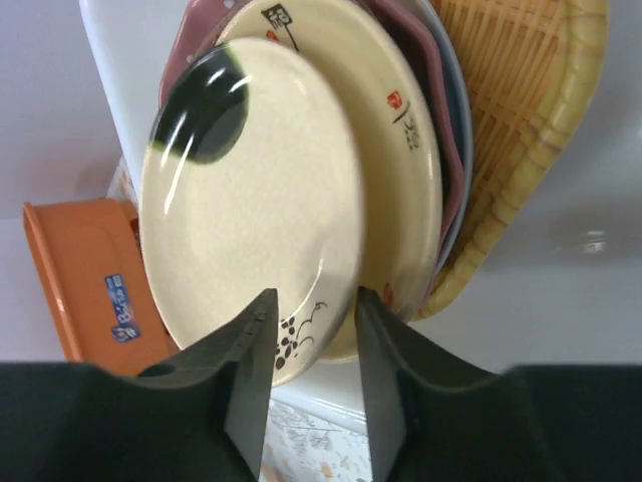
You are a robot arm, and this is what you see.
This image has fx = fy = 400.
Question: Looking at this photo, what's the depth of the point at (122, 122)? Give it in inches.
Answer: approximately 11.4 inches

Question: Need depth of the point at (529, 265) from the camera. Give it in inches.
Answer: approximately 8.6 inches

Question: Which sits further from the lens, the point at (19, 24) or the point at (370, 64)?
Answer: the point at (19, 24)

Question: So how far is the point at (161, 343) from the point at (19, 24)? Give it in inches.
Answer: approximately 20.7 inches

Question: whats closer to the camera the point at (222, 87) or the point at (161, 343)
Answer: the point at (222, 87)

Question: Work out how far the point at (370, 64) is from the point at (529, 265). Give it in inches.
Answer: approximately 5.9 inches

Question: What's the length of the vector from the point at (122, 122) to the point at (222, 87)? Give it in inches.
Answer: approximately 5.5 inches

